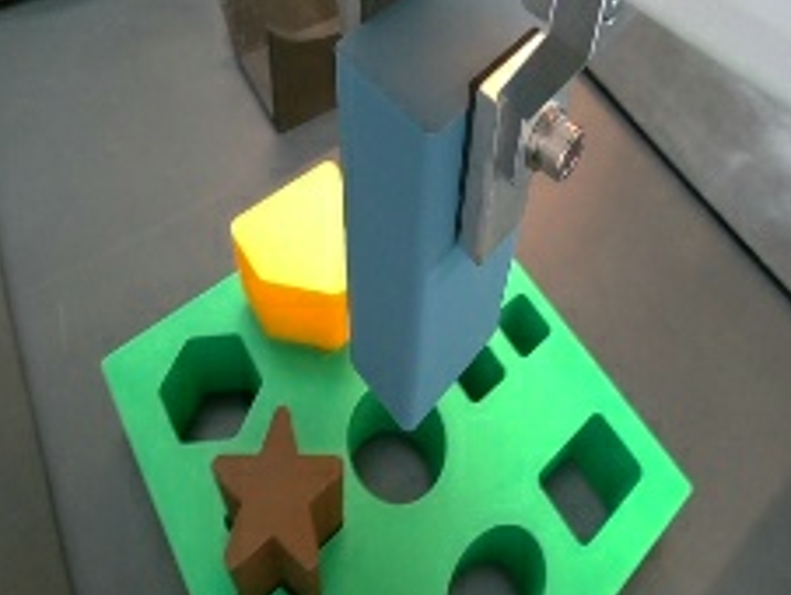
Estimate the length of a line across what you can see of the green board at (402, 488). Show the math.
Actual size ~ 24.2 cm
Endpoints: (183, 576), (625, 400)
Size in the image = sqrt((625 - 183)**2 + (576 - 400)**2) = 476 px
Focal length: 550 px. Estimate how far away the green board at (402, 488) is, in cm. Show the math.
Distance = focal length * actual size / size in the image = 550 * 24.2 / 476 = 28.0 cm
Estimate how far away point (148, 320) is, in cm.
36.4
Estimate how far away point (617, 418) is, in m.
0.31
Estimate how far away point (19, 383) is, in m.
0.33
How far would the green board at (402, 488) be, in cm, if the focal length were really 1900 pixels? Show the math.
Distance = focal length * actual size / size in the image = 1900 * 24.2 / 476 = 96.6 cm
